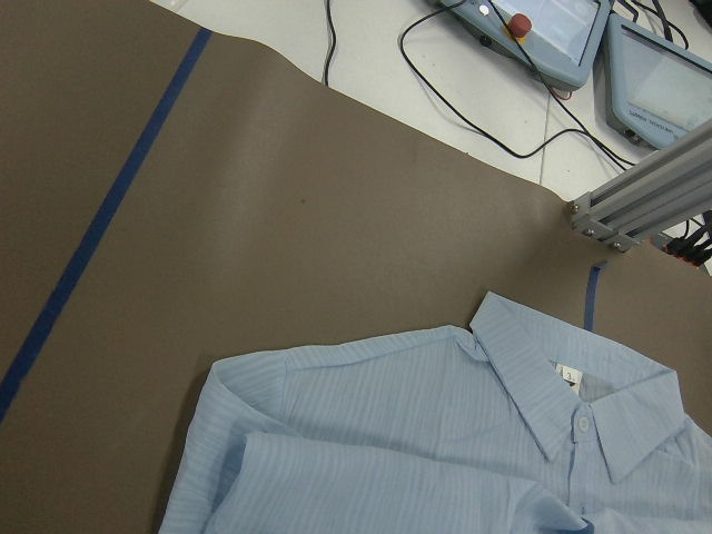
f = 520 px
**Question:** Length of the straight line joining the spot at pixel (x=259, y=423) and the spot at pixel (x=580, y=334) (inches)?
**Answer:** 11.4 in

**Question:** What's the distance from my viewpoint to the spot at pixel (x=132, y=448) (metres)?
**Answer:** 0.300 m

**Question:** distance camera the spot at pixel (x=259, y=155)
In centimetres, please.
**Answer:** 39.9 cm

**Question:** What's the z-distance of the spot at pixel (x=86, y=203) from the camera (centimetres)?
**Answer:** 33.8 cm

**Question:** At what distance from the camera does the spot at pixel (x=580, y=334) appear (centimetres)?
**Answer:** 45.4 cm

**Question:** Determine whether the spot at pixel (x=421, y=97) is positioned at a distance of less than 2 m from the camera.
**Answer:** yes

